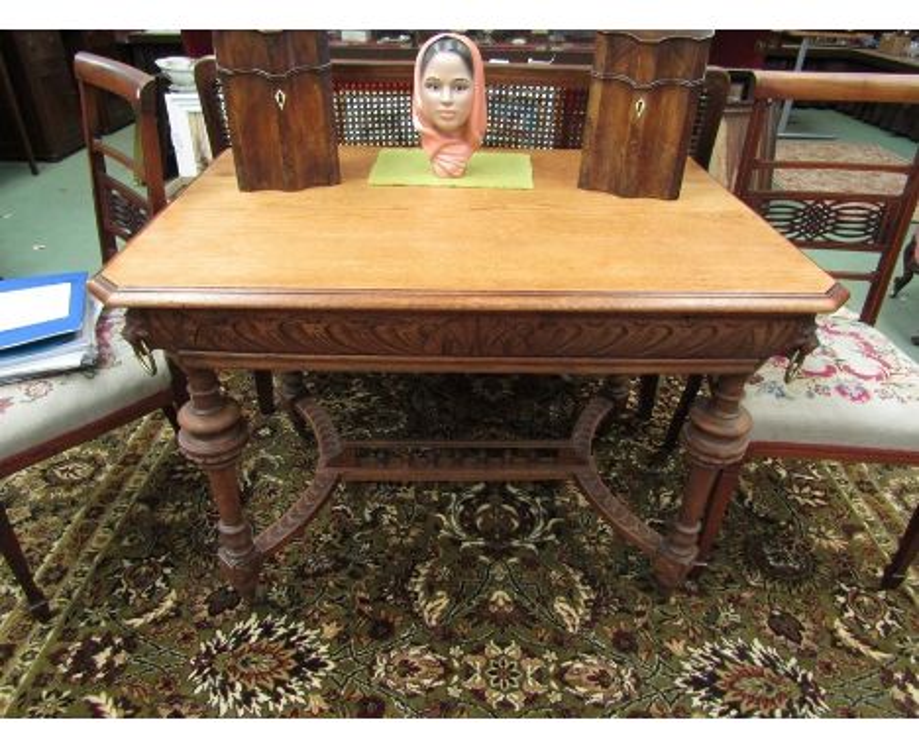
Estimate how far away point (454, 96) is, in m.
1.229
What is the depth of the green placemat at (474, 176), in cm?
136.8
